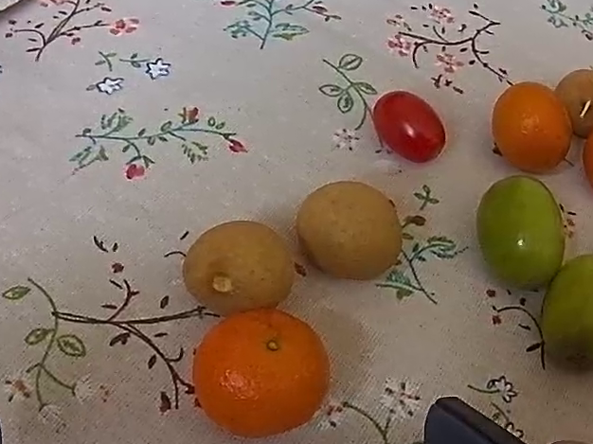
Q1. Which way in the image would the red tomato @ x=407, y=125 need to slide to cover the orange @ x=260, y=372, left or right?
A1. Left

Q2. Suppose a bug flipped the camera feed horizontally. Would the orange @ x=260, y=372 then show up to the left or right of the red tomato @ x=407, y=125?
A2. Right

